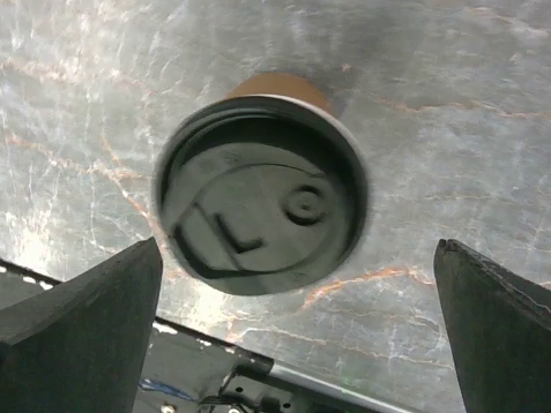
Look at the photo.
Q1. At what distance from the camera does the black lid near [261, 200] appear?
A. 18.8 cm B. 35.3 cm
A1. A

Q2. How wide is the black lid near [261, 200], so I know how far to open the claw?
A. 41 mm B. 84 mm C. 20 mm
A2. B

